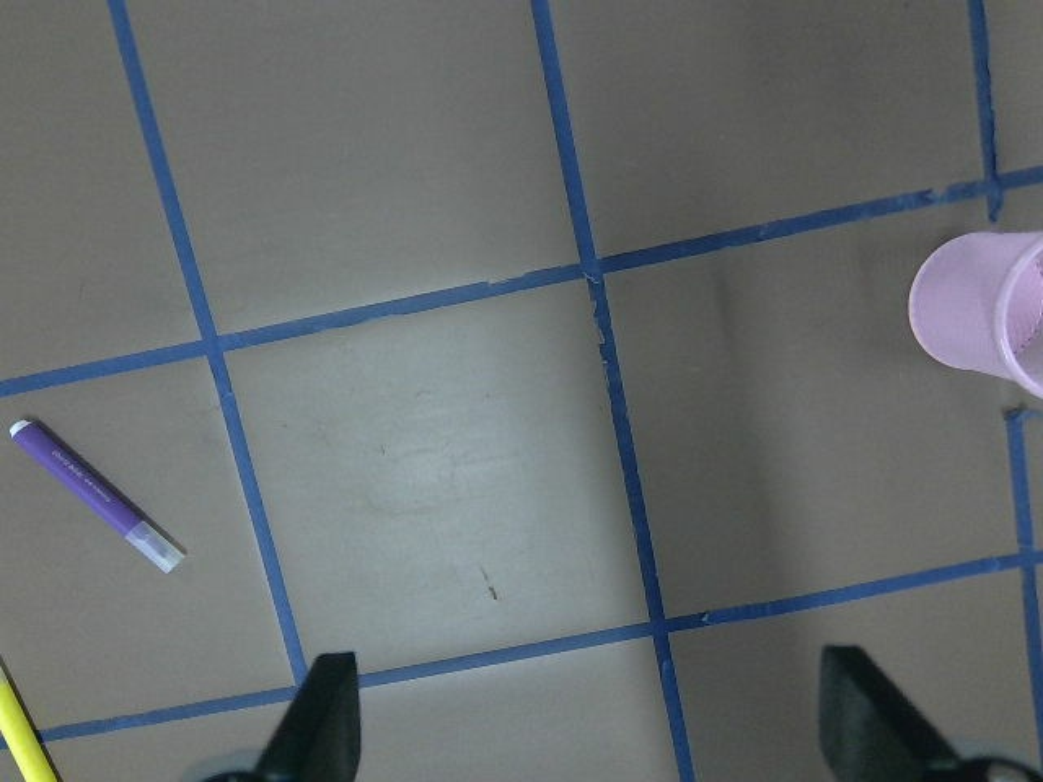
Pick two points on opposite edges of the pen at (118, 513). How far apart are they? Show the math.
Actual size ≈ 13.3 cm
Edges: (16, 423), (176, 564)
Size in pixels = √((176 - 16)² + (564 - 423)²) = 213 px
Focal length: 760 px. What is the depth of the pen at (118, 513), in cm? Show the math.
Depth = focal length · actual size / size in pixels = 760 · 13.3 / 213 = 47.5 cm
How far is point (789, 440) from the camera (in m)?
0.475
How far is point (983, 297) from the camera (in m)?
0.377
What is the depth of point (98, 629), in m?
0.507
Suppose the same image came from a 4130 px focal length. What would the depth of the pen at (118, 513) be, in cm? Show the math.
Depth = focal length · actual size / size in pixels = 4130 · 13.3 / 213 = 257.9 cm
